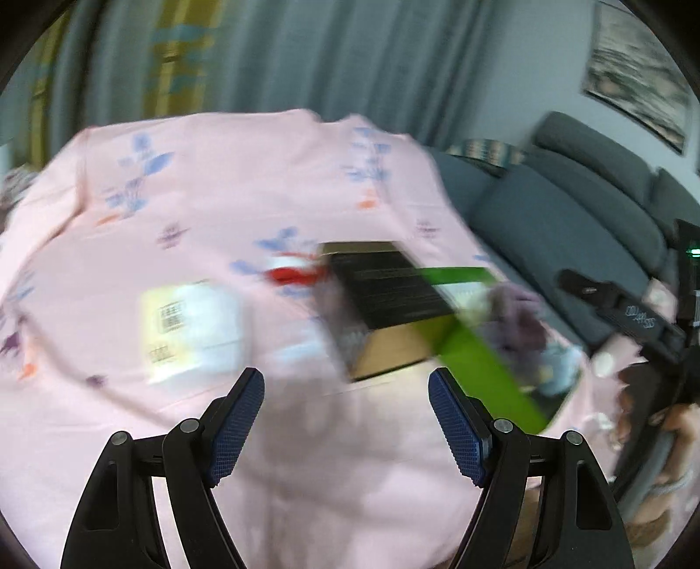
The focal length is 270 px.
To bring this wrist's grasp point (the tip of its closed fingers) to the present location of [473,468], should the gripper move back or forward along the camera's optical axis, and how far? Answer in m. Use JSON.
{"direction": "back", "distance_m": 0.066}

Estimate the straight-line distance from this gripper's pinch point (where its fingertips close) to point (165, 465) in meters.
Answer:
0.095

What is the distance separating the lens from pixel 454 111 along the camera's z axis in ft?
3.517

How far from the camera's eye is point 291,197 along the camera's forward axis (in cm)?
56.7

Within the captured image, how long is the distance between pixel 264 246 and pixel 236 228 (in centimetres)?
7.7

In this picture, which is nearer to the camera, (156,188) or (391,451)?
(391,451)

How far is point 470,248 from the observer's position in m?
0.657

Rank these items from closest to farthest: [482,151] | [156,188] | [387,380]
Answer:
[387,380] < [156,188] < [482,151]

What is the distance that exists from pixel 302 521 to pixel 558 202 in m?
1.027

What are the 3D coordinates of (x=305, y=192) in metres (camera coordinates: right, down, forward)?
(-0.095, -0.245, 0.579)

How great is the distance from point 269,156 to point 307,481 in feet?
1.982

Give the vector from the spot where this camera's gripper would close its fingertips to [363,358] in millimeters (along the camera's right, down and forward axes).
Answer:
(16, 21, 122)

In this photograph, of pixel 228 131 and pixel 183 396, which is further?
pixel 228 131

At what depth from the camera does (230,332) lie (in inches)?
9.11

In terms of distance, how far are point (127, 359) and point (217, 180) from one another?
1.377 feet

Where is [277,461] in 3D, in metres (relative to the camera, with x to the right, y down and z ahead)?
(-0.061, 0.143, 0.201)

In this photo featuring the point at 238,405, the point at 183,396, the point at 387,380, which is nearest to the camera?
the point at 238,405

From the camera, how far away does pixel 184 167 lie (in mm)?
447

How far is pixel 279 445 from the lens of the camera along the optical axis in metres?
0.213

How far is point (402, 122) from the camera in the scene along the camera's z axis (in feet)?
3.410

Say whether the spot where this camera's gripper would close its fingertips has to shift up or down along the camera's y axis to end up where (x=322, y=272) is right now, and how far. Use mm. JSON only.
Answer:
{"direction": "up", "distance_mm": 66}

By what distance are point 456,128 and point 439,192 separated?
2.699 ft

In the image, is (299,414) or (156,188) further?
(156,188)

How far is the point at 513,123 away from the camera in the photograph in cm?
96.5

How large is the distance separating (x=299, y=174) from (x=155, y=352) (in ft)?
1.673

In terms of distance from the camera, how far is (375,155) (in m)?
0.618

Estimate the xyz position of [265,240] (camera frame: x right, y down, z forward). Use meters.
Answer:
(-0.143, -0.103, 0.451)
